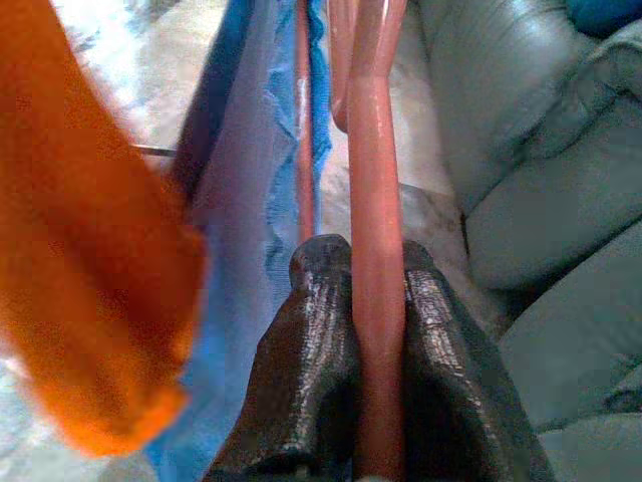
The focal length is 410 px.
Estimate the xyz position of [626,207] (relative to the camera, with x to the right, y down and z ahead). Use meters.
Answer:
(0.356, -0.035, 0.477)

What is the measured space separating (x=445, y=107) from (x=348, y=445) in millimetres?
964

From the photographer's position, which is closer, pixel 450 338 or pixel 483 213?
pixel 450 338

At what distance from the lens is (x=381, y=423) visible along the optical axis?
6.3 centimetres

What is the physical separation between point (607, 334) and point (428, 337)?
0.527 m

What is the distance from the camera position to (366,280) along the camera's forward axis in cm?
6.8

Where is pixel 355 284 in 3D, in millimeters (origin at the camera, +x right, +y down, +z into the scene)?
(6, 8, 69)

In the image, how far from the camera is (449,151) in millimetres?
913

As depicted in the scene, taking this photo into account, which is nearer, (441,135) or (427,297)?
(427,297)

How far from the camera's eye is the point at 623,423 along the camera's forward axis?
1.344 ft

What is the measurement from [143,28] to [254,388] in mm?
1312

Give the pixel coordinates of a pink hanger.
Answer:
(374, 151)

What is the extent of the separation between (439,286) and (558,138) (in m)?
0.623

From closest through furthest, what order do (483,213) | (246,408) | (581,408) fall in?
(246,408), (581,408), (483,213)

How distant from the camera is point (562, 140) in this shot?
578 mm

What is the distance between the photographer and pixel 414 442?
61 mm

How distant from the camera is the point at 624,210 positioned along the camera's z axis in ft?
1.576

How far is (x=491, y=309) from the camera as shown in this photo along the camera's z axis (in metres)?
0.835
